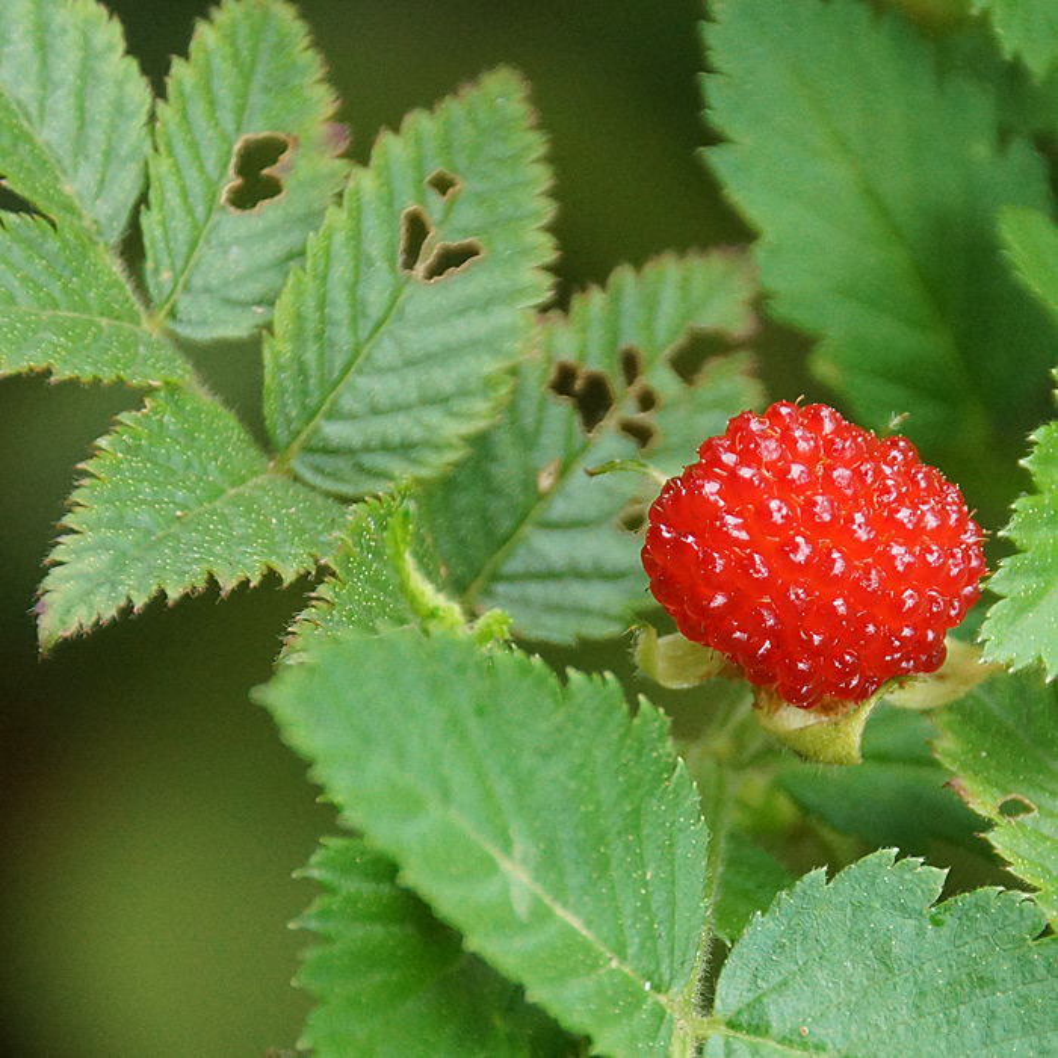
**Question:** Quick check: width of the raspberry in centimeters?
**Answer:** 1.7 cm

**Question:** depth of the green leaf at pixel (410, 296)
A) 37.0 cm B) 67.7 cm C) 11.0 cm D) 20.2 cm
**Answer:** C) 11.0 cm

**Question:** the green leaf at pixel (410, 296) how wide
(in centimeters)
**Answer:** 1.3 cm

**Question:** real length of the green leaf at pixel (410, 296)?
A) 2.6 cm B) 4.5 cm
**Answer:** A) 2.6 cm

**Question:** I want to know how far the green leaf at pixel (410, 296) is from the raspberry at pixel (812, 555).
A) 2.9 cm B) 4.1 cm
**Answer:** A) 2.9 cm

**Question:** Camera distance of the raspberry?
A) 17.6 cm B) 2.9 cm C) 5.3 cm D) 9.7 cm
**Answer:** D) 9.7 cm

